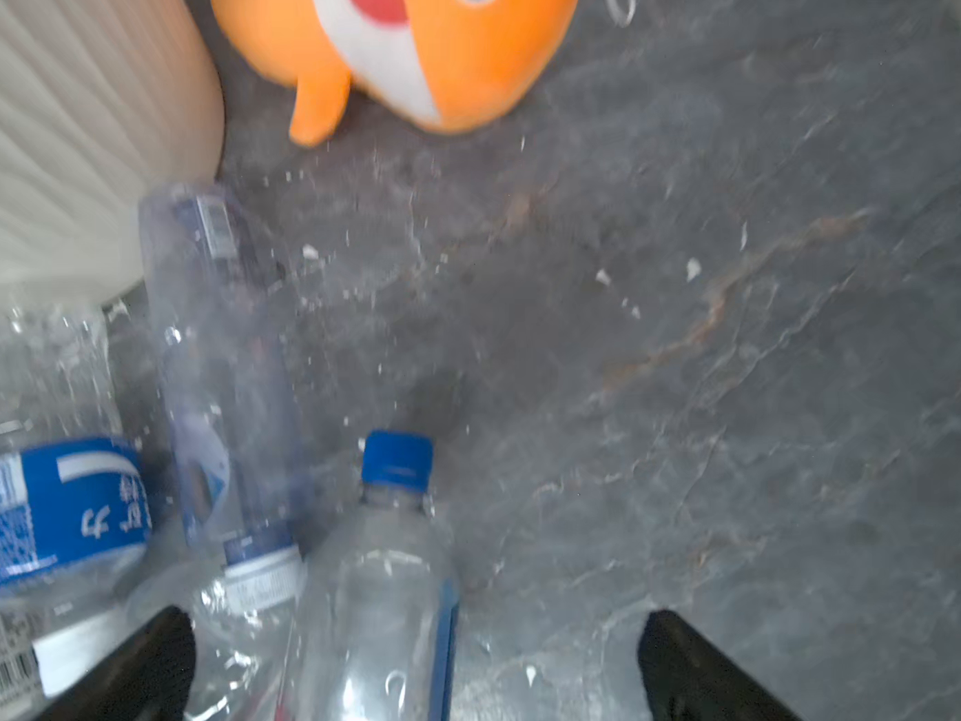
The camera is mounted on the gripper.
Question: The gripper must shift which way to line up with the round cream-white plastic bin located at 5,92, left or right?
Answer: left

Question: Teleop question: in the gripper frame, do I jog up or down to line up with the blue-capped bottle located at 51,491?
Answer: down

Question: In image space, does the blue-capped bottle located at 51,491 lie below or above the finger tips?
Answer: above

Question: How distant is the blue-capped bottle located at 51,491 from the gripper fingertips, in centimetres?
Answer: 16.8 cm

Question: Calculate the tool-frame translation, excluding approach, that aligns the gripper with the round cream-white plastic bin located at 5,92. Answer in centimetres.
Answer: 13.5 cm to the left; 9.4 cm up

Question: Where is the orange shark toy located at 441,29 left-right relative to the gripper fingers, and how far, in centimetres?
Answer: 1.2 cm to the right

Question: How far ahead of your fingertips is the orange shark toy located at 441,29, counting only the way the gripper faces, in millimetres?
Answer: 167 mm

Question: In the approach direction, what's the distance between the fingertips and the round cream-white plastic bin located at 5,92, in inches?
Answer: 4.5 in

